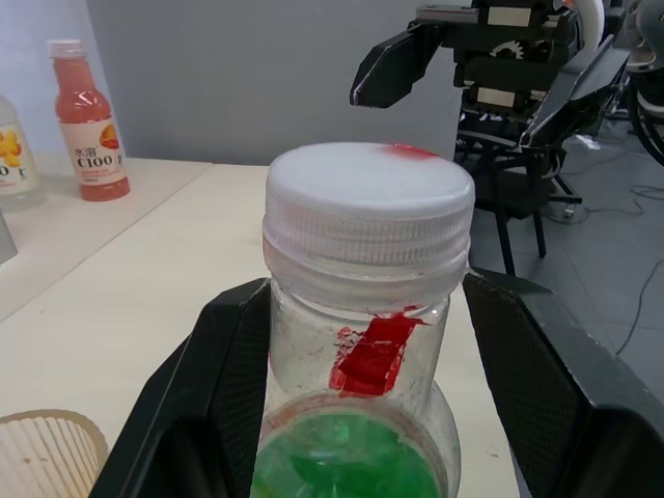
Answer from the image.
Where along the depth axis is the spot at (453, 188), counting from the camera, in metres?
It's 0.066 m away.
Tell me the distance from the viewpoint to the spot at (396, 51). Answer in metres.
Roughly 0.206 m.
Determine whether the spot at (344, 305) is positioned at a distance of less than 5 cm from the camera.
No.
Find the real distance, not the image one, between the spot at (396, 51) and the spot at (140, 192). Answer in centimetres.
Around 48.1 cm, point to point.
